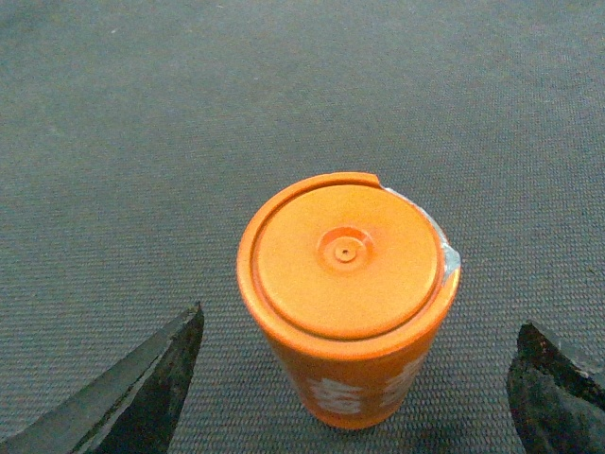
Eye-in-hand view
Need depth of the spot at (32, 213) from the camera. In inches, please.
approx. 8.2 inches
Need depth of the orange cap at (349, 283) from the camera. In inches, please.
approx. 2.8 inches
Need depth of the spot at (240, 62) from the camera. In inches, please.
approx. 11.6 inches
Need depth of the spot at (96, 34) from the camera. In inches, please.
approx. 14.1 inches
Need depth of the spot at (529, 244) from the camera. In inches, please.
approx. 6.5 inches
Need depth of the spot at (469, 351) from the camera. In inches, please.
approx. 5.5 inches
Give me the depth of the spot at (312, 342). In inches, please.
approx. 2.7 inches
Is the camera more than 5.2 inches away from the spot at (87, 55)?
yes
